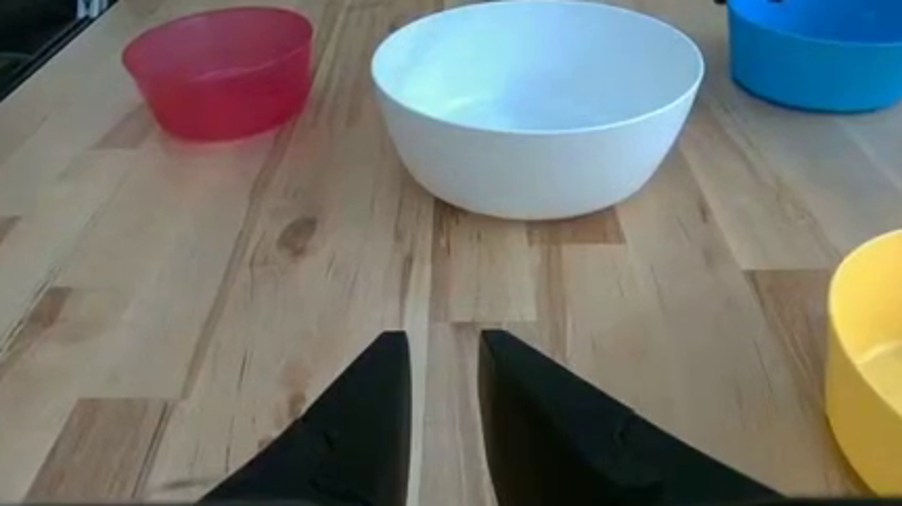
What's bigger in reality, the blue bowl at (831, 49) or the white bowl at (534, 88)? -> The white bowl
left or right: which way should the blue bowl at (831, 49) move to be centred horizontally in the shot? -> Left
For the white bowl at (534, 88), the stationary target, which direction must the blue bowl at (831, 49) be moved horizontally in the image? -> Left
